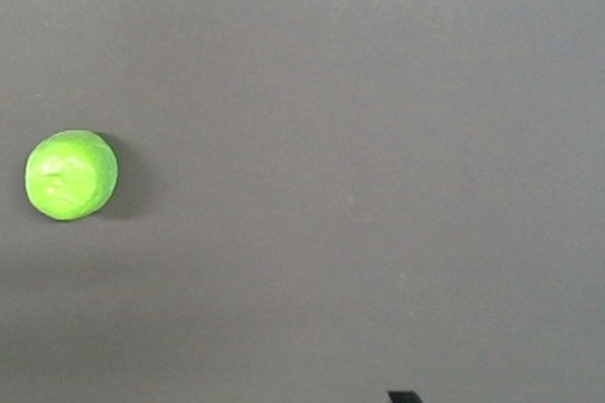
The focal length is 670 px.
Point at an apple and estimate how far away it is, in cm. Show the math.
Position in the image: (71, 174)
Endpoints: (24, 175), (117, 175)
Apparent size = 117 - 24 = 93 px
Actual size ≈ 7.7 cm
Depth = focal length * actual size / apparent size = 670 * 7.7 / 93 = 55.5 cm
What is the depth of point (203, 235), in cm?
60.6
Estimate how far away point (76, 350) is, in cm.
63.3
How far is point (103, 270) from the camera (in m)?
0.616
